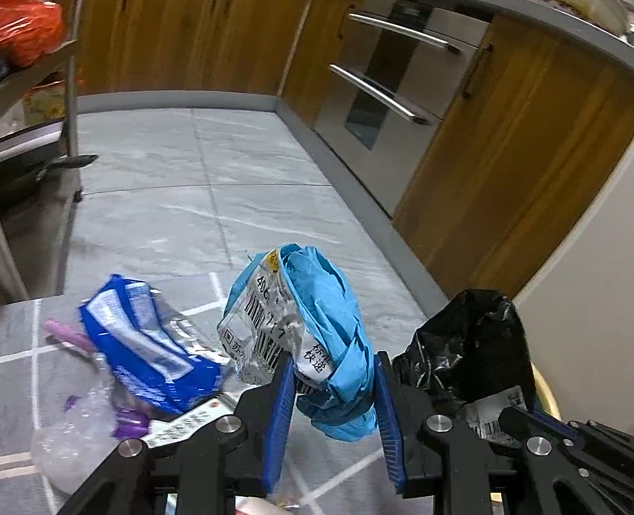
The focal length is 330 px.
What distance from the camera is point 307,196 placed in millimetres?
1085

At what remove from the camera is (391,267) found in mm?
923

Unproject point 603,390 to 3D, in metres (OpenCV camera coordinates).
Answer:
(0.419, 0.186, 0.312)

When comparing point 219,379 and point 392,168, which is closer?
point 219,379

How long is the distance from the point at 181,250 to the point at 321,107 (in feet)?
2.657

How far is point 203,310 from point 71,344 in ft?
0.556

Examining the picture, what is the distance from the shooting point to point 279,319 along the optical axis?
118 millimetres

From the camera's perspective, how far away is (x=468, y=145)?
640 mm

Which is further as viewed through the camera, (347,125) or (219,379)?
(347,125)

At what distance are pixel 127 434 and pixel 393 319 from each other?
0.657 meters

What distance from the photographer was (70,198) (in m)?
0.630

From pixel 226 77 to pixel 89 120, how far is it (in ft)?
2.233

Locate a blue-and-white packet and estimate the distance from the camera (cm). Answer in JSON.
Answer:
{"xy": [147, 346], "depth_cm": 27.0}

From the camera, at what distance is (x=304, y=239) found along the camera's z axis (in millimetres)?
910

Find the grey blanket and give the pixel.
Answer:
(3, 405)

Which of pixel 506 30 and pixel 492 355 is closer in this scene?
pixel 492 355

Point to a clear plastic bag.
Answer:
[72,432]

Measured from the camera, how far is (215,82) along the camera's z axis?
138.5 centimetres

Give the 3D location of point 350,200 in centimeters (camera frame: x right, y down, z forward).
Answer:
(11.0, -19.0, 108.8)

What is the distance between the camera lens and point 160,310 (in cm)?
30.7

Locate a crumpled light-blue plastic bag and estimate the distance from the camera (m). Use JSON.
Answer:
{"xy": [329, 330], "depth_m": 0.111}
